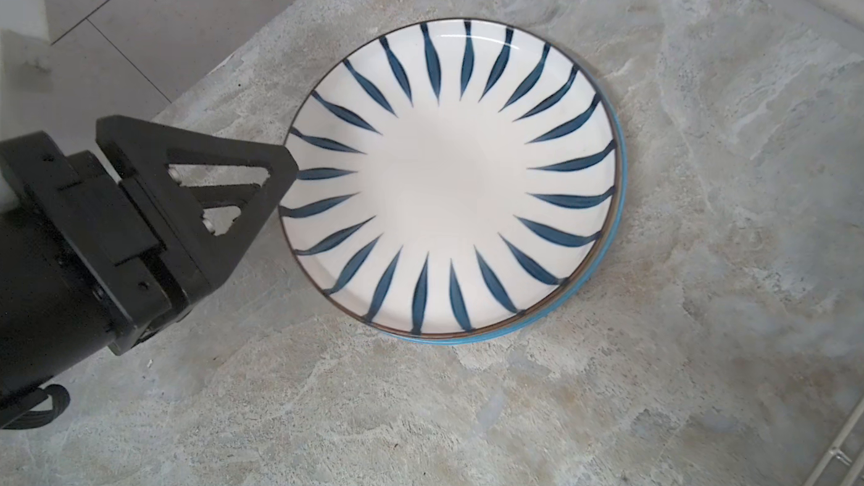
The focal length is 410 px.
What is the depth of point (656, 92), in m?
0.271
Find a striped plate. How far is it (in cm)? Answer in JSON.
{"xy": [448, 177], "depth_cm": 25.8}
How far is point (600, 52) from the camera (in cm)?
28.7
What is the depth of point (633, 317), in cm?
23.2
